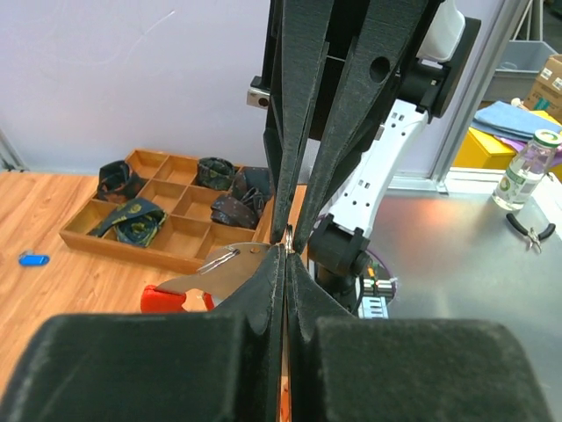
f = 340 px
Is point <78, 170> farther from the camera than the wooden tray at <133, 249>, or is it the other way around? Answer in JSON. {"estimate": "point <78, 170>"}
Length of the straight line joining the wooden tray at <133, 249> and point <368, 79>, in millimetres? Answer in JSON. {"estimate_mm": 550}
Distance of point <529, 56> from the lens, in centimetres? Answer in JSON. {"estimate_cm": 200.9}
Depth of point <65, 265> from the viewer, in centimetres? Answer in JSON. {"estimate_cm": 60.8}
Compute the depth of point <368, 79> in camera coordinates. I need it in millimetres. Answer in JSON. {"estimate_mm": 131}
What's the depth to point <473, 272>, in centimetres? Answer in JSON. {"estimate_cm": 62.3}
